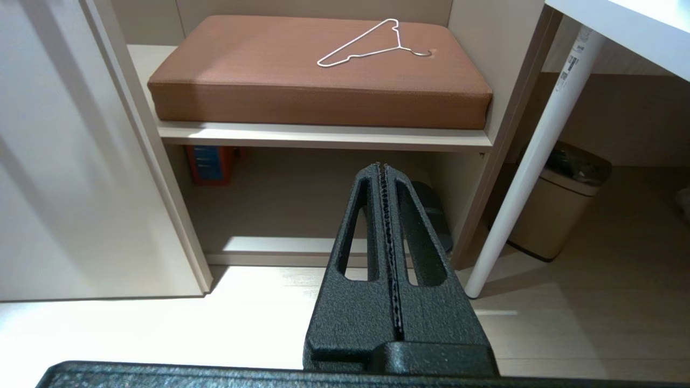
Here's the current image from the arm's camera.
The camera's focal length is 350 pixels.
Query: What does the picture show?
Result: A black gripper points toward an open shelf unit with a padded top, a hanger and a red and blue item, beside a table leg and a bin.
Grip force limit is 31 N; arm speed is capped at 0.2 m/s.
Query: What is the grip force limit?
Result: 31 N
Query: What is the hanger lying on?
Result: The brown cushion
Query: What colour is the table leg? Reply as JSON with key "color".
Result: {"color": "white"}
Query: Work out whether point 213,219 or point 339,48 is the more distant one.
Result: Point 213,219
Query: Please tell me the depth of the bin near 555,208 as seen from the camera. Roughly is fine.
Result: About 93 cm
